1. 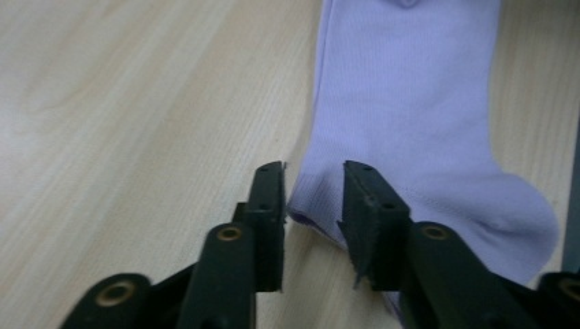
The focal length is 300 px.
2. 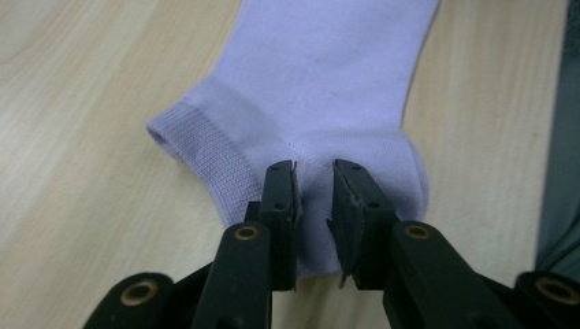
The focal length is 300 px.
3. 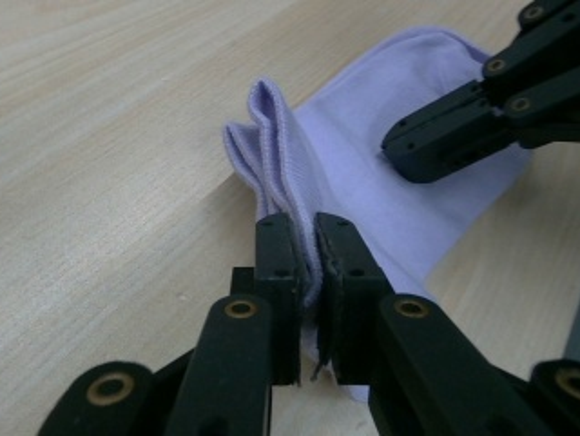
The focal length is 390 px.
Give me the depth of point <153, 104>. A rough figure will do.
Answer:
0.15m
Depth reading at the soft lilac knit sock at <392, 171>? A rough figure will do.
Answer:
0.16m
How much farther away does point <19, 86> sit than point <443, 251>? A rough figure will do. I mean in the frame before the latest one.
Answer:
0.08m
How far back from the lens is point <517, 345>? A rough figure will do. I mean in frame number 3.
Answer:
0.16m
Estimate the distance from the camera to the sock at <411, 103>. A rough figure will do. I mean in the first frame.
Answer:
0.13m
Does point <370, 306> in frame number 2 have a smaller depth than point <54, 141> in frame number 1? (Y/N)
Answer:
Y
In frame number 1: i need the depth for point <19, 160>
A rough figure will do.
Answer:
0.15m
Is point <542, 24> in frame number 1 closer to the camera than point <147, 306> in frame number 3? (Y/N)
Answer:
N
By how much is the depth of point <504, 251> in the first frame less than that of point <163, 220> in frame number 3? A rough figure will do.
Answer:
0.03m
